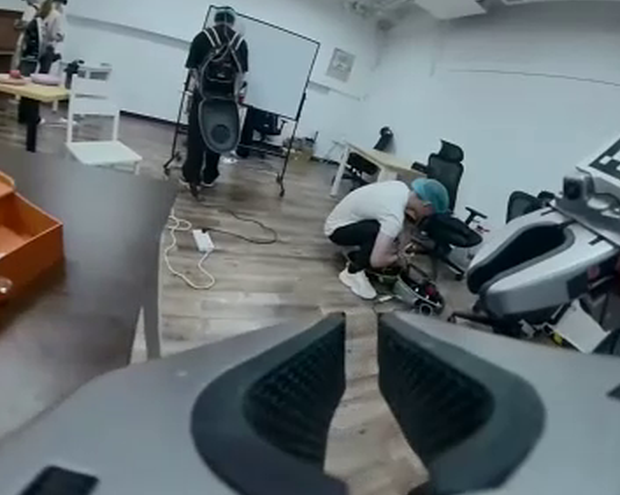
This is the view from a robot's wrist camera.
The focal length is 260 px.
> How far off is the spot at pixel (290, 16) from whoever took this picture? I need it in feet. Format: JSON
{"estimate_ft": 11.4}
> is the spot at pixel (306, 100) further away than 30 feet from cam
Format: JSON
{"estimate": false}
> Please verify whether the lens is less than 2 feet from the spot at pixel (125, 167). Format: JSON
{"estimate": false}
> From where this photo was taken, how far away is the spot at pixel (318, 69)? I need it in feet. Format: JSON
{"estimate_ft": 13.7}
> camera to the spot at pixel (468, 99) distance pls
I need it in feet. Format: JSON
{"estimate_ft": 8.5}
